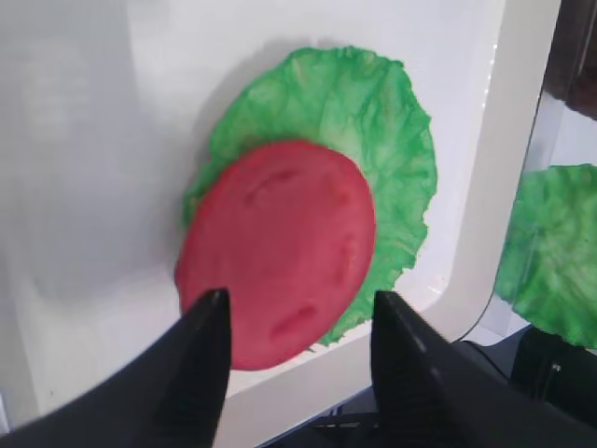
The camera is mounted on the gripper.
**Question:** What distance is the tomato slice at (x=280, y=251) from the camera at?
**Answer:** I'd estimate 14.4 cm.

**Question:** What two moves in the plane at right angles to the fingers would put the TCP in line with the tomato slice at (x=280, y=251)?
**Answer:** Needs 0.7 cm to the left and 0.4 cm up to point at the tomato slice at (x=280, y=251).

